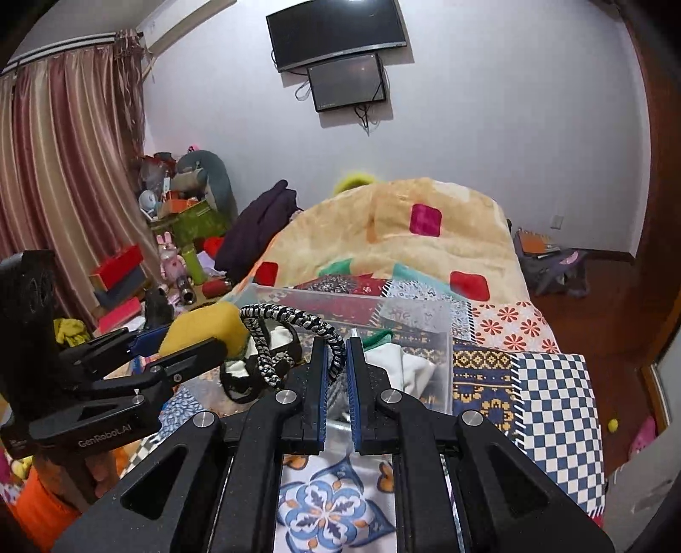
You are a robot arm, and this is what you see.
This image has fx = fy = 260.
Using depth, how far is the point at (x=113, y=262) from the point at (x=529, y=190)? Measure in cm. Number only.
224.9
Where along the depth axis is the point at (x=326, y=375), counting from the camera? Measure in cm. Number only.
9.6
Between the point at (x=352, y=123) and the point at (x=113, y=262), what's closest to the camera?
point at (x=113, y=262)
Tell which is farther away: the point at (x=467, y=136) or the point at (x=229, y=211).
point at (x=229, y=211)
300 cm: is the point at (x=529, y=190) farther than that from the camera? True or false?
false
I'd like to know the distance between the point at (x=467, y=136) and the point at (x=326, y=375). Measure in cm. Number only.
153.3
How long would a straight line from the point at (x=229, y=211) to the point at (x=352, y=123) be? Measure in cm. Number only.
106.1
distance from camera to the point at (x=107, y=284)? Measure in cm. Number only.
85.9
